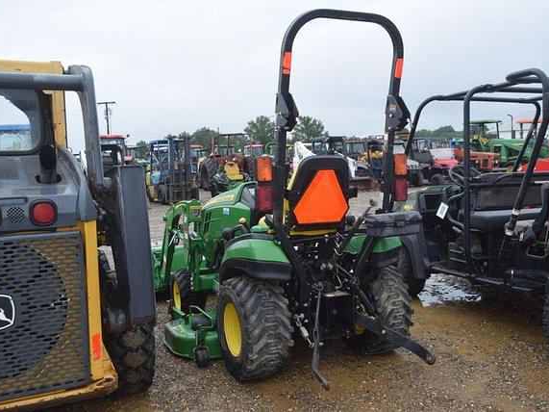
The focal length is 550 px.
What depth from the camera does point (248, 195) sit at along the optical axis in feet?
18.1

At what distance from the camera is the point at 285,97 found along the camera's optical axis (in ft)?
12.3

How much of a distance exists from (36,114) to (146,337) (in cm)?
162

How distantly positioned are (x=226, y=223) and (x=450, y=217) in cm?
240

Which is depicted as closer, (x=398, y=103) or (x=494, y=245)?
(x=398, y=103)

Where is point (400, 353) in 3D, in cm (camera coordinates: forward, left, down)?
(453, -104, 121)

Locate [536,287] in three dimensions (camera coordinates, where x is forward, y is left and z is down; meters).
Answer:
(4.70, -2.25, 0.70)

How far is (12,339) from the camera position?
9.28ft

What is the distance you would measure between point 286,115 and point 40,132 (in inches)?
63.8

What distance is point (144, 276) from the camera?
3.17 m

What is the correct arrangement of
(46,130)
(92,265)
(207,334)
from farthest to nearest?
(207,334), (46,130), (92,265)

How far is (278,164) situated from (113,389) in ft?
5.85

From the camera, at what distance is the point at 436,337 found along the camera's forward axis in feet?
16.4

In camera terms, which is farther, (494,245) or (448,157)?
(448,157)

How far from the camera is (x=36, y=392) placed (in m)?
2.89

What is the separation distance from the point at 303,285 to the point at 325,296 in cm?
18

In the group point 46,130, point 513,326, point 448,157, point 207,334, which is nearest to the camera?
point 46,130

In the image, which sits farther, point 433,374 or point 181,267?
point 181,267

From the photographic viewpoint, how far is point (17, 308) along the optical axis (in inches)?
111

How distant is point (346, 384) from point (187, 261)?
2158mm

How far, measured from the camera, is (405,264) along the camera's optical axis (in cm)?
610

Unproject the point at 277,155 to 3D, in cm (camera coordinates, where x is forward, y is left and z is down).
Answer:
(387, -2, -35)

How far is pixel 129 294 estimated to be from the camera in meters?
3.16
